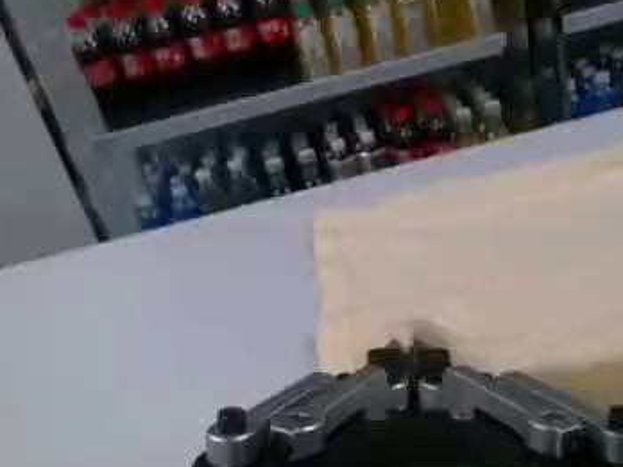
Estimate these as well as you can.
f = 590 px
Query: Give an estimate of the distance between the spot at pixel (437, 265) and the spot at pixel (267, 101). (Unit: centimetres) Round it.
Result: 91 cm.
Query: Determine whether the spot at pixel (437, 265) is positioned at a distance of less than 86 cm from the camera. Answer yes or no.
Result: Yes.
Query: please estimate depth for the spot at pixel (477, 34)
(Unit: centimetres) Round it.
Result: 122 cm.
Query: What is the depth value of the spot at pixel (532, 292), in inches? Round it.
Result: 13 in.
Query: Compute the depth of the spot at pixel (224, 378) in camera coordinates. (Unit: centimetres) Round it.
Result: 33 cm.
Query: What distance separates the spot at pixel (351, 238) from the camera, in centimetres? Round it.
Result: 43 cm.
